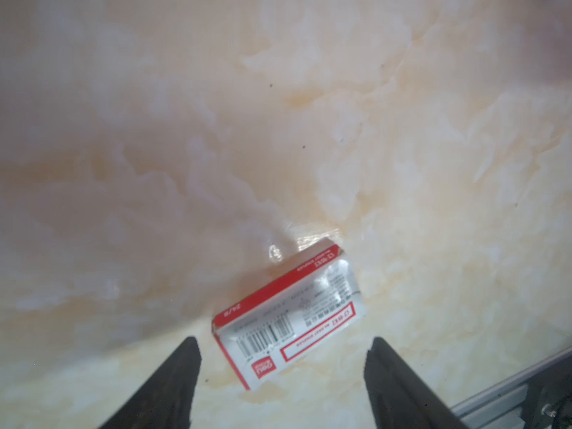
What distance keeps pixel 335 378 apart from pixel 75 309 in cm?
14.3

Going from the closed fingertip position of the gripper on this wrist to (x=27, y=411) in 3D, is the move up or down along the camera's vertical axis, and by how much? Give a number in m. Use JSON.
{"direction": "down", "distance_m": 0.026}

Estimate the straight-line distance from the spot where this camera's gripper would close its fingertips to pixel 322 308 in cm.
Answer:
3.3

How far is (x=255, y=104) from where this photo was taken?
0.316ft

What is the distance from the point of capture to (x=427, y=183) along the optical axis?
136mm

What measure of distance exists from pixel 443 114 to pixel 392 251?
74 millimetres

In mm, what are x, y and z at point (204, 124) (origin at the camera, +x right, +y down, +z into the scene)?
(-32, -32, 92)

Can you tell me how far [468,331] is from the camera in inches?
7.37

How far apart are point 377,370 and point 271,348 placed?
0.168ft

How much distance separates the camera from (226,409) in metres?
0.132

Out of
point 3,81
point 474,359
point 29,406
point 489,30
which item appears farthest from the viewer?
point 474,359

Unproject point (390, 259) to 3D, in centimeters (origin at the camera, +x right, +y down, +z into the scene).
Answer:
(6.1, 2.4, 14.2)

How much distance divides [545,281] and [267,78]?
0.273 meters

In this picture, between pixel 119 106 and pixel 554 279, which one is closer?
pixel 119 106

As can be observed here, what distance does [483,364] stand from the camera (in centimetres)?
20.8

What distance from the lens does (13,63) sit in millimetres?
71

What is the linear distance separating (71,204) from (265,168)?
0.072m

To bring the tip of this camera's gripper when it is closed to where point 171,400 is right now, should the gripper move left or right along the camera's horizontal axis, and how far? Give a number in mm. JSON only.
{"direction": "left", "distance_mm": 32}

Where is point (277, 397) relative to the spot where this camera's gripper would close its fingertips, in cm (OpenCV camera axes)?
(-0.3, 5.0, 4.7)

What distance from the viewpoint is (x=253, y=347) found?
114mm

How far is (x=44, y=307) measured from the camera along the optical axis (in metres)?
0.090

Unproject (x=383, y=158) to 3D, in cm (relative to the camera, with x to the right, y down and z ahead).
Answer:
(4.9, -2.7, 12.2)

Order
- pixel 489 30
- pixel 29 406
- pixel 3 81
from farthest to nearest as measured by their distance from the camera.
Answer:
pixel 489 30
pixel 29 406
pixel 3 81

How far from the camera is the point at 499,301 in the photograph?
0.627ft

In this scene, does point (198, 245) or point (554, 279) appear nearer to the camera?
point (198, 245)

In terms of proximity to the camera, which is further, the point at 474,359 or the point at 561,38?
the point at 474,359

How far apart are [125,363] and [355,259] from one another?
0.120m
